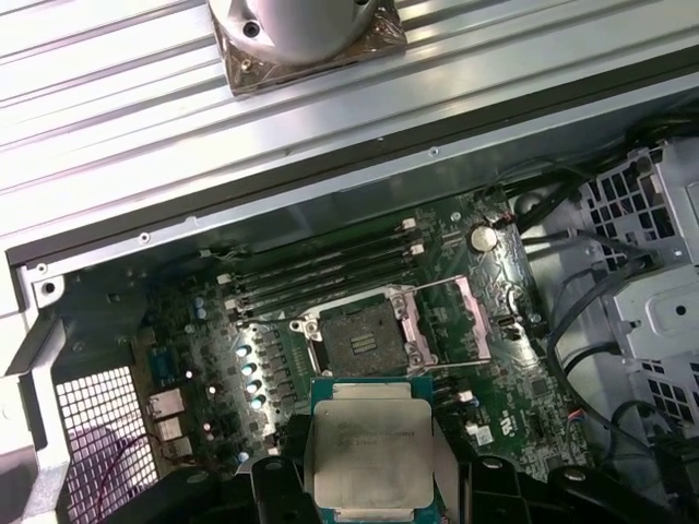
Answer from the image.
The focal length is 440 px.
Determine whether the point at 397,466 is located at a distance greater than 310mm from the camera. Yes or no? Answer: no
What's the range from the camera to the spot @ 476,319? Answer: approximately 328mm
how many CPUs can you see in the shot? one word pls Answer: One
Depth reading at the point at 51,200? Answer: approximately 371mm
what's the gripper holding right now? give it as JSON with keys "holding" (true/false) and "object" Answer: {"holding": true, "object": "cpu"}
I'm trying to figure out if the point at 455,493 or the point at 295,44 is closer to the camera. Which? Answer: the point at 455,493
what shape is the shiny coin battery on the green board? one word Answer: Round
